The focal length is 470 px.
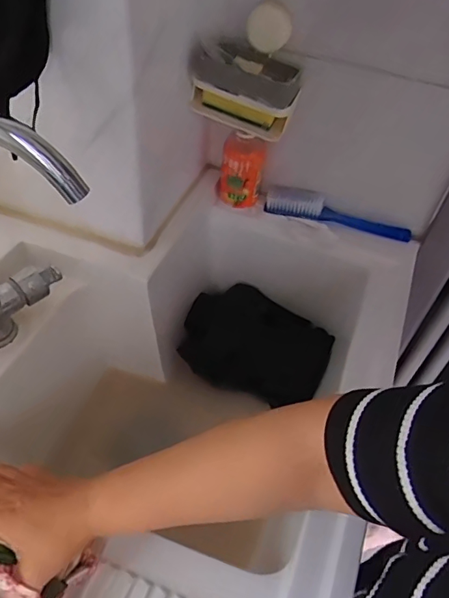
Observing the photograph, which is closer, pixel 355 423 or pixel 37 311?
pixel 355 423

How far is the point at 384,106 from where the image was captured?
2.017 ft

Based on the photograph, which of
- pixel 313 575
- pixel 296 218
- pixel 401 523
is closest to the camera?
pixel 401 523

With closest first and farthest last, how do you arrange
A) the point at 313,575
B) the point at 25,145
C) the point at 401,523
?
the point at 401,523, the point at 25,145, the point at 313,575

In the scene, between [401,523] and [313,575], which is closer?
[401,523]

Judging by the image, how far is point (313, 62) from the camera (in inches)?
23.80

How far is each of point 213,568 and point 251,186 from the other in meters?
0.520

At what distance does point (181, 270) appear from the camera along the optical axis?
805 millimetres

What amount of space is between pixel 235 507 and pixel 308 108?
1.717 feet

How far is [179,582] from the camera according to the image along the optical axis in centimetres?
44.3

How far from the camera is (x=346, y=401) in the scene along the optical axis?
0.368 m

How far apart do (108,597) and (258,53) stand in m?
0.643

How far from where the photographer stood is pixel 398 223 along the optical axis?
0.739 m

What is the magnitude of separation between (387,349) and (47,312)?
0.525 metres

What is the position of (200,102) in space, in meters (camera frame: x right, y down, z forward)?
(-0.033, -0.267, 0.643)

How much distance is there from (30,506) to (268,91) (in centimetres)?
51.2

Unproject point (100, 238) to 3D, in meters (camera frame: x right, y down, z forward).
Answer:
(-0.175, -0.085, 0.671)

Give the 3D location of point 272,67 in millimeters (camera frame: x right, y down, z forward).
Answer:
(64, -303, 622)

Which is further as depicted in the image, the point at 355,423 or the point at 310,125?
the point at 310,125

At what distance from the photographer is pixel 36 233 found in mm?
684

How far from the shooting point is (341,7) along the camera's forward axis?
647 millimetres

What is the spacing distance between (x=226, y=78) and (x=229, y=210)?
0.759ft

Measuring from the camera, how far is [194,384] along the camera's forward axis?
2.510 ft
